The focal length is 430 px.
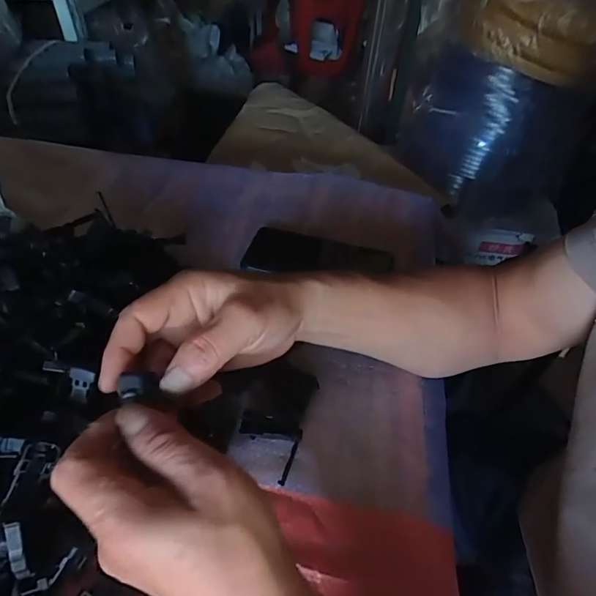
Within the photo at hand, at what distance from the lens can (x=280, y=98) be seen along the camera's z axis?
1.193 m

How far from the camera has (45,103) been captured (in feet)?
2.518

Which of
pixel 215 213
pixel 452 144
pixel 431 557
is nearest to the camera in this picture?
pixel 431 557

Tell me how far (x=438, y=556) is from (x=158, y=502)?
0.214 meters

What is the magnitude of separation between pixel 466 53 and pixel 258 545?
942 millimetres

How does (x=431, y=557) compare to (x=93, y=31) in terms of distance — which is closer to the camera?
(x=431, y=557)

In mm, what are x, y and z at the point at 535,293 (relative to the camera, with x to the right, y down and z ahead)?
(186, -4, 333)

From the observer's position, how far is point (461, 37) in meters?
0.846

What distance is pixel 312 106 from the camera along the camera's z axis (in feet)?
3.946

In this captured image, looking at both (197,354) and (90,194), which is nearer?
(197,354)

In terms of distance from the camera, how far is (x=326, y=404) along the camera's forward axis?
358 mm

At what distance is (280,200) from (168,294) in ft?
1.111

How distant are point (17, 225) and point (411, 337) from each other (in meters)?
0.384

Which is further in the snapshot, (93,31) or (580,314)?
(93,31)

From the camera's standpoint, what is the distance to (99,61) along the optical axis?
0.822 meters

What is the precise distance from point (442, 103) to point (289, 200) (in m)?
0.521

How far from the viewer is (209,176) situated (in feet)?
1.923

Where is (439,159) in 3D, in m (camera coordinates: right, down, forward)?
(0.321, -0.312, 0.964)

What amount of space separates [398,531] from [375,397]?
104mm

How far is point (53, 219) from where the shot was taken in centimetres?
56.1

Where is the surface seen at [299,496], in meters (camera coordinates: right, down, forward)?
(0.001, 0.145, 0.312)

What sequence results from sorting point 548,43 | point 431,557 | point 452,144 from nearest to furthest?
point 431,557
point 548,43
point 452,144

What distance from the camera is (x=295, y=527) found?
29.5cm
